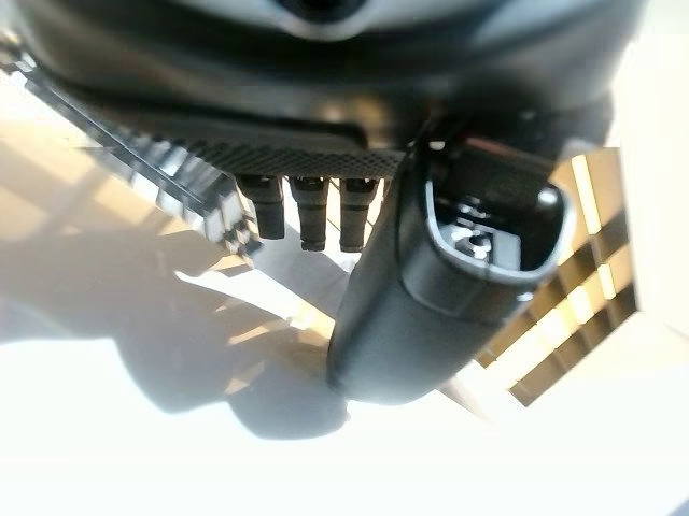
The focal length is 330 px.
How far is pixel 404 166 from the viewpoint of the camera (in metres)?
0.056

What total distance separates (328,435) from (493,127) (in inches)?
3.06

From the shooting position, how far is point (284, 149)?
0.230ft

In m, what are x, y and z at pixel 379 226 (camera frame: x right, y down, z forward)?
(0.004, -0.009, 0.062)

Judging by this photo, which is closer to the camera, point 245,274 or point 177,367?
point 177,367

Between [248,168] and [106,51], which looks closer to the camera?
[106,51]

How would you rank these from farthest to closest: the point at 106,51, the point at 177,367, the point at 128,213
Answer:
the point at 128,213 → the point at 177,367 → the point at 106,51

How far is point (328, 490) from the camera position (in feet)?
0.233

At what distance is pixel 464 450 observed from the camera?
112mm

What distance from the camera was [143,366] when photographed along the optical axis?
0.060m

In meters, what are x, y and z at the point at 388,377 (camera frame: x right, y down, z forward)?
(0.007, 0.025, 0.077)

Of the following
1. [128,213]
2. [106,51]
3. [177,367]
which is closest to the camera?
[106,51]

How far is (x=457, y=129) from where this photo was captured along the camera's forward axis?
2.06 inches

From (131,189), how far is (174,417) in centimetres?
7.6

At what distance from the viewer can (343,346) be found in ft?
0.247

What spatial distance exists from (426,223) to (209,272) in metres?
0.066

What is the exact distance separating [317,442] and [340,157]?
67 millimetres

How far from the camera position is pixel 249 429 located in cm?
6.7

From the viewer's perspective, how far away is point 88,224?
0.252 feet

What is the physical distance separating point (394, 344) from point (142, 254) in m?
0.063

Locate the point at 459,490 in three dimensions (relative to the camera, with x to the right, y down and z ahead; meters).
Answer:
(0.030, 0.067, 0.101)

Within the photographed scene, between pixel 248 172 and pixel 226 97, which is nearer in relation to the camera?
pixel 226 97

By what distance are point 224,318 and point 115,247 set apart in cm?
2.9
